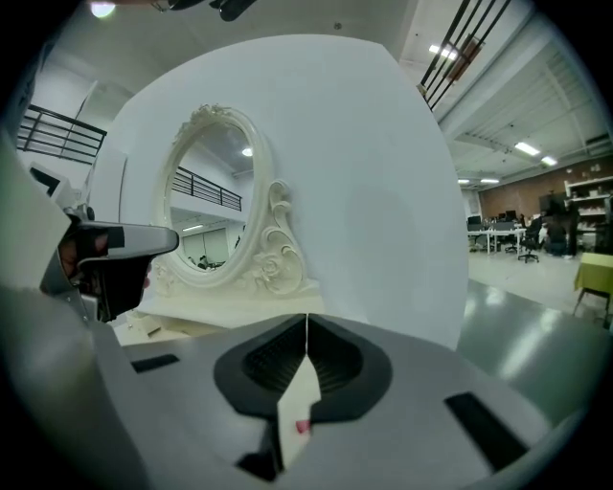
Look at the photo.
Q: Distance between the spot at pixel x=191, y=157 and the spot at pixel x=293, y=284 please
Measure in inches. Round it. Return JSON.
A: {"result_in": 25}
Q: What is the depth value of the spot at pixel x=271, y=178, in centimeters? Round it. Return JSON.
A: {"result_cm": 36}
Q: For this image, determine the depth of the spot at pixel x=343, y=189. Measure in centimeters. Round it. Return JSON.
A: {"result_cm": 37}
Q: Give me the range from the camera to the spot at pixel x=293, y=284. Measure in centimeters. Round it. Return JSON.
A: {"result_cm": 37}
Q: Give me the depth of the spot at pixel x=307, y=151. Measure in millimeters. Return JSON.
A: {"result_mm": 369}
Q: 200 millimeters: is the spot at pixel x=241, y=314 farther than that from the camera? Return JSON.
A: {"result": true}
